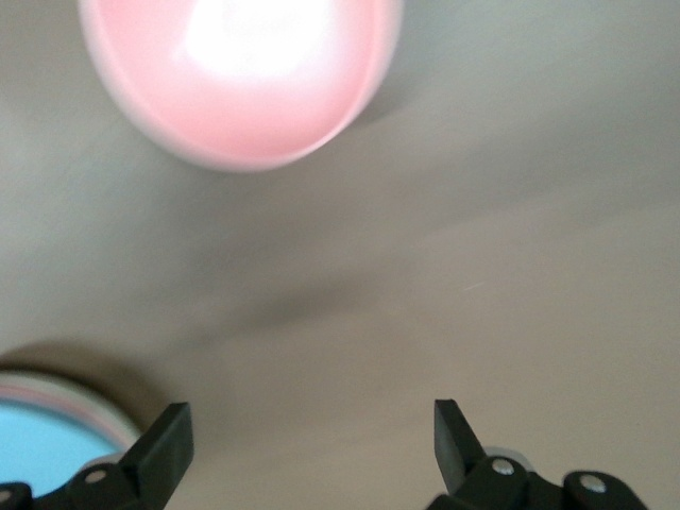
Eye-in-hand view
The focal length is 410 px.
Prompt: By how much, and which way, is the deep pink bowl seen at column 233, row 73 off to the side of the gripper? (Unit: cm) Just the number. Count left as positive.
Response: 4.9

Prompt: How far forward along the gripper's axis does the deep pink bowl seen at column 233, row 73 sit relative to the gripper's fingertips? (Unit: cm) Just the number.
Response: 8.3

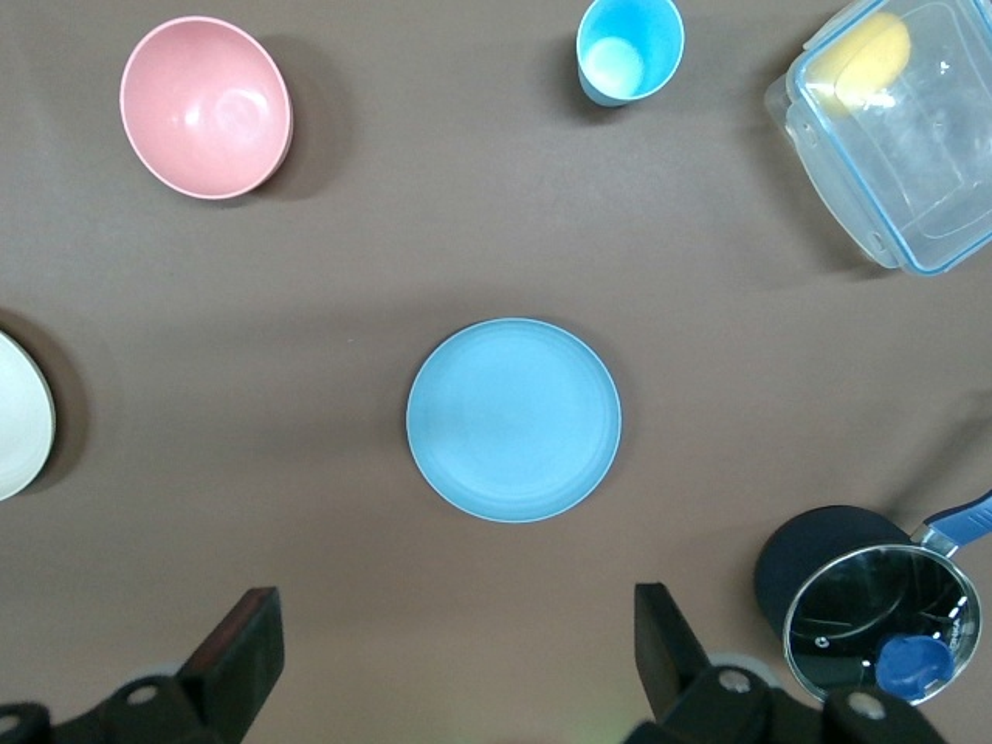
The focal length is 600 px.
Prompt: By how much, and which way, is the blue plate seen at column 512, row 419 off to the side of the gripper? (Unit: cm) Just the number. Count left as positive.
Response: -2.7

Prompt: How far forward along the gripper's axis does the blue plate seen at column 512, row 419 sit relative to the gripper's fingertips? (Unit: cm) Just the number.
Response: 41.5

